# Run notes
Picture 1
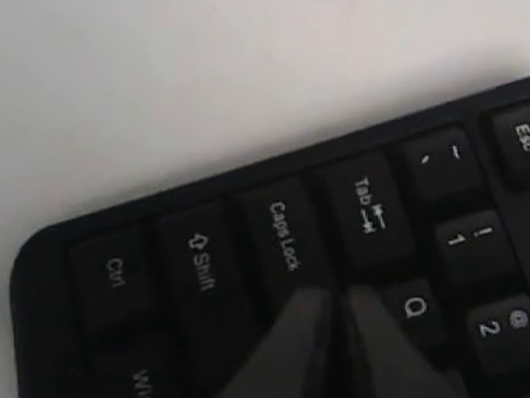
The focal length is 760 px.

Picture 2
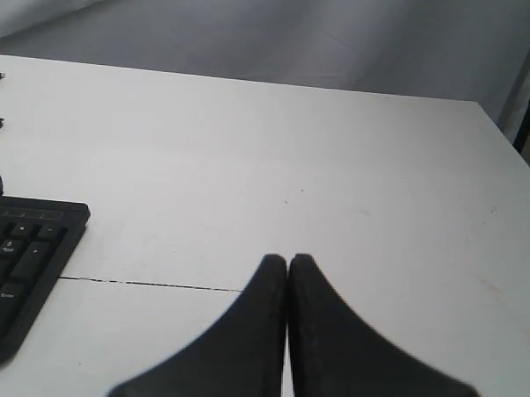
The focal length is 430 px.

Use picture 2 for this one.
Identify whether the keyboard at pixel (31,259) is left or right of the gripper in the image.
left
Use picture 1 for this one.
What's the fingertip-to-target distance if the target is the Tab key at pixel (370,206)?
roughly 5.3 cm
